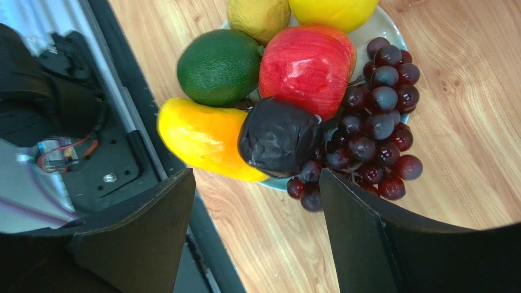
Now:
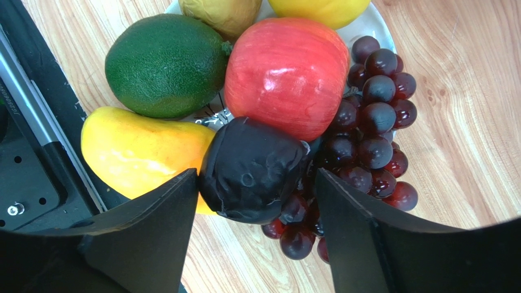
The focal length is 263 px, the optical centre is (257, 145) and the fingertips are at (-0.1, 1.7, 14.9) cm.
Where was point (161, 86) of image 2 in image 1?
[214, 78]
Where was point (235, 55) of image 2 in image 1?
[266, 53]
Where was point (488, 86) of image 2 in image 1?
[505, 76]
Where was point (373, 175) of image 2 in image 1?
[378, 144]
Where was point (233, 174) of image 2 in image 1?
[260, 133]
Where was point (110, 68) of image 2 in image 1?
[180, 68]
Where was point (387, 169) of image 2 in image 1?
[392, 142]
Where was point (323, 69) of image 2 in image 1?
[329, 59]
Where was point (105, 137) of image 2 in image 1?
[173, 117]
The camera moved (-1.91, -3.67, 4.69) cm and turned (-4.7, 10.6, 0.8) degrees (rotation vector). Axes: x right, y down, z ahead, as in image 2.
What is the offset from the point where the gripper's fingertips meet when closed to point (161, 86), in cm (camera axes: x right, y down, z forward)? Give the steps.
In image 1: (214, 78)
Lens distortion: small
Corrected for the turn = (214, 78) rotated by (4.7, -10.6, -0.8) degrees = (159, 51)
Shift in y = 51 - 86 = -35 px
Pixels from centre = 51 - 145 = -94 px
Depth = (focal length · move down - pixels from centre · move ahead) / shift = (263 · (-3.67) - (-94) · 4.69) / (-35) = (-965.21 - (-440.86)) / (-35) = -524.35 / (-35) = 15.0 cm
Right of the camera = (x - centre x) · depth / focal length = (161 - 257) · 15.0 / 263 = -5.5 cm
Down from the camera = (y - centre y) · depth / focal length = (86 - 145) · 15.0 / 263 = -3.4 cm
From the fingertips = (right, down, depth) - fingertips = (-5.5, -3.4, 15.0) - (-0.1, 1.7, 14.9) = (-5.4, -5.1, 0.1) cm
Between the fingers? no
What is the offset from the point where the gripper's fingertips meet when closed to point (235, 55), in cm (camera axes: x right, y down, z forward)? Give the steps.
In image 1: (266, 53)
Lens distortion: small
Corrected for the turn = (266, 53) rotated by (4.7, -10.6, -0.8) degrees = (215, 27)
Shift in y = 27 - 55 = -28 px
Pixels from centre = 27 - 145 = -118 px
Depth = (focal length · move down - pixels from centre · move ahead) / shift = (263 · (-3.67) - (-118) · 4.69) / (-28) = (-965.21 - (-553.42)) / (-28) = -411.79 / (-28) = 14.7 cm
Right of the camera = (x - centre x) · depth / focal length = (235 - 257) · 14.7 / 263 = -1.2 cm
Down from the camera = (y - centre y) · depth / focal length = (55 - 145) · 14.7 / 263 = -5.0 cm
From the fingertips = (right, down, depth) - fingertips = (-1.2, -5.0, 14.7) - (-0.1, 1.7, 14.9) = (-1.1, -6.7, -0.2) cm
Between the fingers? no
